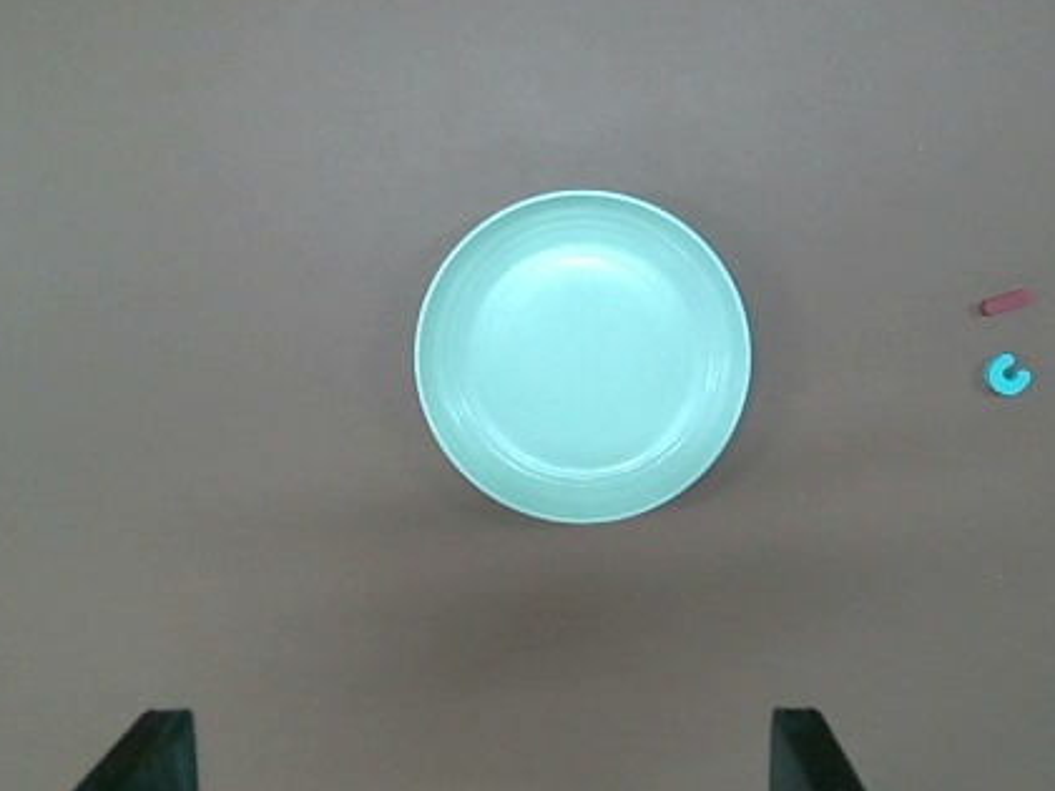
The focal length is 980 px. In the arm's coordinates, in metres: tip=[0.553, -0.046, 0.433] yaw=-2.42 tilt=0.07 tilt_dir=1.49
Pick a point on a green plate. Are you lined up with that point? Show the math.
Green plate: at (581, 325)
Spot straight below the gripper: (565, 369)
Offset right in the picture ≈ 0.010 m
Offset up in the picture ≈ 0.027 m
Picture right, in the arm's axes = (cos(yaw), sin(yaw)) = (cos(-2.42), sin(-2.42)) = (-0.751, -0.661)
Picture up, in the arm's axes = (-sin(yaw), cos(yaw)) = (0.661, -0.751)
Move = offset right * picture right + offset up * picture up = 0.010 * (-0.751, -0.661) + 0.027 * (0.661, -0.751) = (0.010, -0.027) m
Target = tip + move = (0.553, -0.046) + (0.010, -0.027) = (0.563, -0.073) m
Distance to move = sqrt(0.010^2 + (-0.027)^2) = 0.029 m
Lined up (within 0.02 m)? 0.029 >= 0.02, so no
